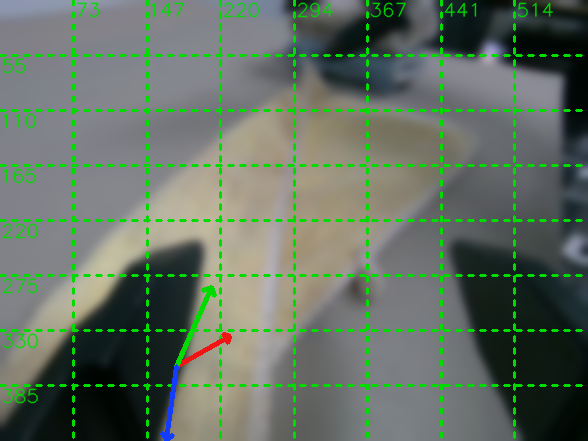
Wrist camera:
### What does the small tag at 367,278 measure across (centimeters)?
1.3

